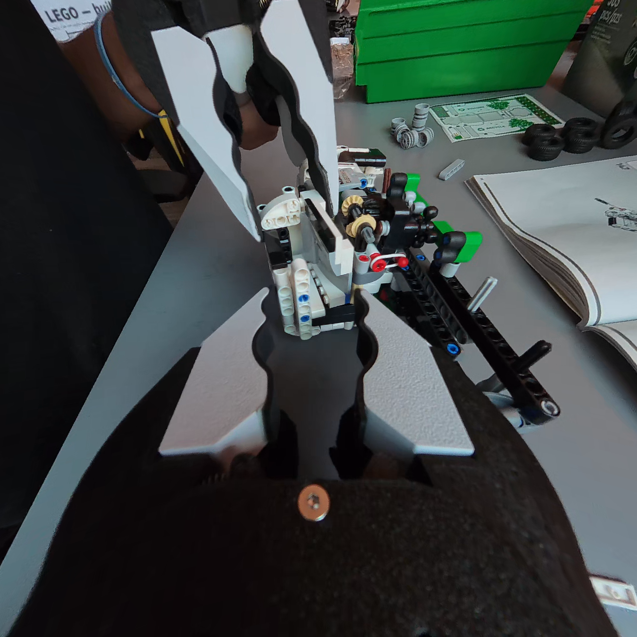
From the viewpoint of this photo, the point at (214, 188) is 33.1 centimeters away.
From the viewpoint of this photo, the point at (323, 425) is 16.3 centimeters away.
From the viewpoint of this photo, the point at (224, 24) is 13.8 centimeters away.
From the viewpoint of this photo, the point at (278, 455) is 15.6 centimeters away.
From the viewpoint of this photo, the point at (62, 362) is 18.5 centimeters away.
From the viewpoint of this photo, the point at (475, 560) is 4.3 centimeters away.
